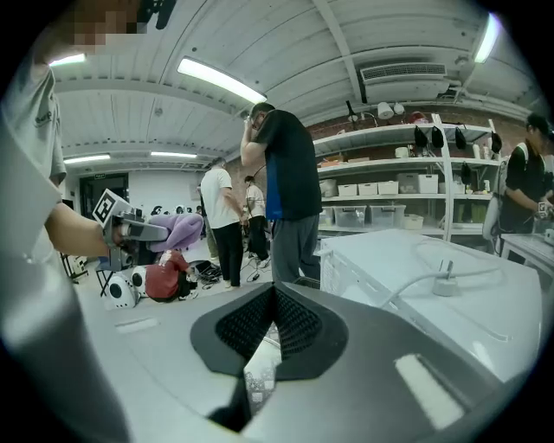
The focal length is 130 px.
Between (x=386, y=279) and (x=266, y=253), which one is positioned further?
(x=266, y=253)

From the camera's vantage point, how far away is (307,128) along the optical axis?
7.717 feet

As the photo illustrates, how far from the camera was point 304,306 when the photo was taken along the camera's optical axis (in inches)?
2.79

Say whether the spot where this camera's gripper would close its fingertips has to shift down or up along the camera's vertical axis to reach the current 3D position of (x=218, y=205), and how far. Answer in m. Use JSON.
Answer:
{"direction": "up", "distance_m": 0.195}

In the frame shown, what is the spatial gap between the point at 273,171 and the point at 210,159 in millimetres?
4428

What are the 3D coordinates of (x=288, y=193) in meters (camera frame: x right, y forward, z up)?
(0.067, 0.676, 0.132)

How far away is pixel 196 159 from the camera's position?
3797 mm

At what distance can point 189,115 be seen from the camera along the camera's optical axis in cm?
182.8

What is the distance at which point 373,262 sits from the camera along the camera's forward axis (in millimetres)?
188

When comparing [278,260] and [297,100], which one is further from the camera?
[297,100]

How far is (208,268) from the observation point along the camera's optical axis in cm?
193.3

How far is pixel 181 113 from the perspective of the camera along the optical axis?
1709 millimetres

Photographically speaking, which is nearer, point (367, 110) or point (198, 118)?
point (367, 110)

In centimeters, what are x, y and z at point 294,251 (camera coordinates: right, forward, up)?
(10.8, 73.0, -18.9)

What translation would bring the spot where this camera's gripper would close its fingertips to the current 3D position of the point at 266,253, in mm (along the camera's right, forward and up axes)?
(-166, 2160, -563)

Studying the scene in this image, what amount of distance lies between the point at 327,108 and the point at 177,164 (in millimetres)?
4917

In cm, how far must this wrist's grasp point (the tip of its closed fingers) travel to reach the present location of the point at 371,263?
19.0

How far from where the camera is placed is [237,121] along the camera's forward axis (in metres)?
2.356

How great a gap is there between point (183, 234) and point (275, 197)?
0.544 metres

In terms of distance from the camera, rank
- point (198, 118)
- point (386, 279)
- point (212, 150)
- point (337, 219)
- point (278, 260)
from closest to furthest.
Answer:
point (386, 279), point (278, 260), point (337, 219), point (198, 118), point (212, 150)

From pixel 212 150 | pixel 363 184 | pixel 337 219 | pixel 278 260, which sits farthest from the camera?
pixel 212 150

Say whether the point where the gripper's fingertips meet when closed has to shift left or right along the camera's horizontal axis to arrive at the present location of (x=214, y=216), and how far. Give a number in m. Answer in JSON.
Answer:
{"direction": "left", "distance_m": 0.687}

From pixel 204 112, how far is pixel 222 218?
2183mm

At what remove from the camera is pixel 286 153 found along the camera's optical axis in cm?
66.2

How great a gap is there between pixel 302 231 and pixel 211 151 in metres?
4.197

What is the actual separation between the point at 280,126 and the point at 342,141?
4.892 ft

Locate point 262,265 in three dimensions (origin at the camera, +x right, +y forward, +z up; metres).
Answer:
(-0.227, 2.171, -0.809)
